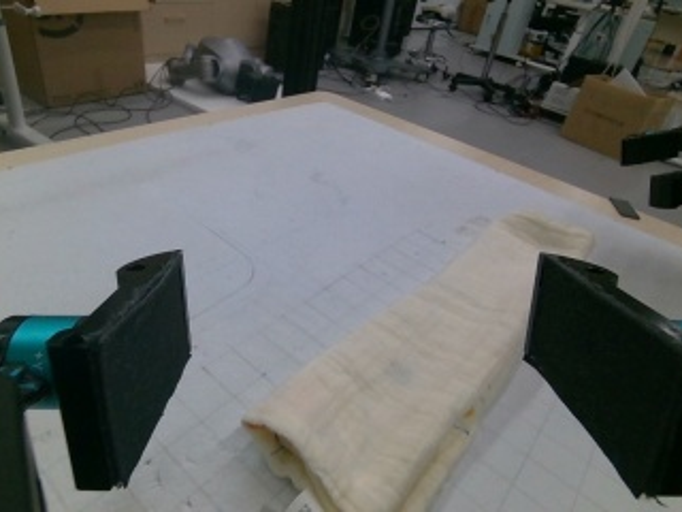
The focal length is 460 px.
Looking through the camera, the cloth at pixel (x=416, y=361) is about 23.8cm away.
In the real scene, the cloth at pixel (x=416, y=361) and point (x=160, y=60) are separated by 301.4cm, point to point.
Between point (x=35, y=39) and point (x=235, y=481), the object deeper in the scene is point (x=35, y=39).
Checking point (x=233, y=387) against point (x=160, y=60), the farther from the camera turns out to be point (x=160, y=60).
Point (x=133, y=210) is at a depth of 33.5cm.
The depth of point (x=303, y=99) exceeds that of point (x=570, y=210) by 19.9cm.
